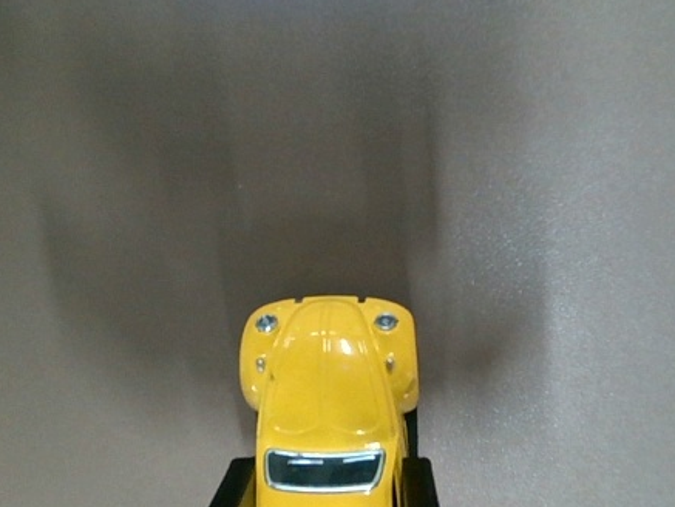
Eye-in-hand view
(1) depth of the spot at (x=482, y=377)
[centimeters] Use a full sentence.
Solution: The spot at (x=482, y=377) sits 16.4 centimeters from the camera.
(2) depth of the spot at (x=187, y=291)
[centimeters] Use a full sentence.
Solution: The spot at (x=187, y=291) sits 17.1 centimeters from the camera.
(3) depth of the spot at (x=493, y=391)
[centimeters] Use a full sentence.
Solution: The spot at (x=493, y=391) sits 16.4 centimeters from the camera.
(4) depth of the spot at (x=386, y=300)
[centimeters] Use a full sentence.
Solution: The spot at (x=386, y=300) sits 16.3 centimeters from the camera.
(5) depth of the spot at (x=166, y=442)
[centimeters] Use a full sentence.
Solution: The spot at (x=166, y=442) sits 17.9 centimeters from the camera.
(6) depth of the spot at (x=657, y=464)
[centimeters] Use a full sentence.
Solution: The spot at (x=657, y=464) sits 16.1 centimeters from the camera.
